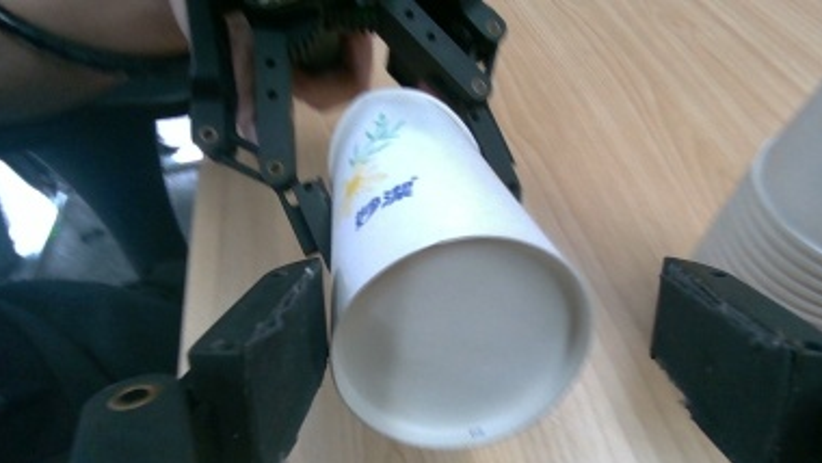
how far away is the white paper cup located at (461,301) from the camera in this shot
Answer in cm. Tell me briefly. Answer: Estimated at 9.8 centimetres.
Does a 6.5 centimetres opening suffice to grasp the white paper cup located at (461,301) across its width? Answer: Yes
